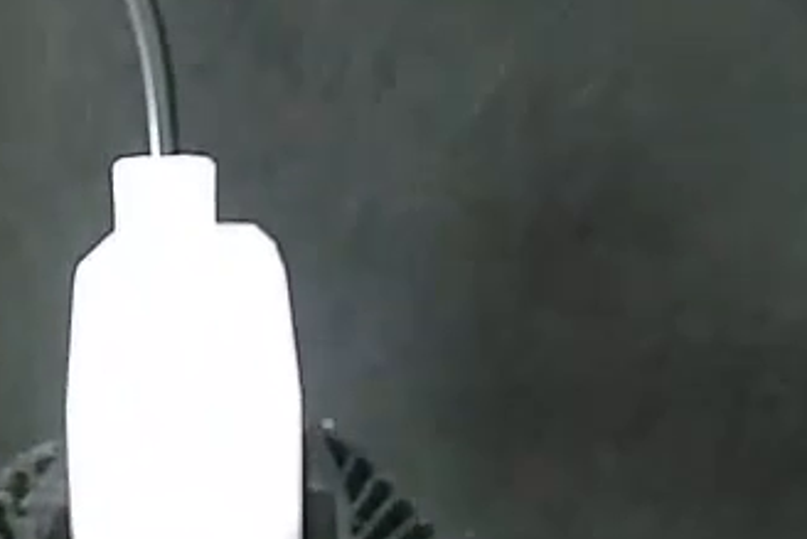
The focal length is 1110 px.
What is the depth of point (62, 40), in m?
0.201
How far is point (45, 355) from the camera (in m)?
0.197
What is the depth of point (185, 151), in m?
0.194
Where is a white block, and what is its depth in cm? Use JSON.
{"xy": [185, 488], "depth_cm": 11.5}
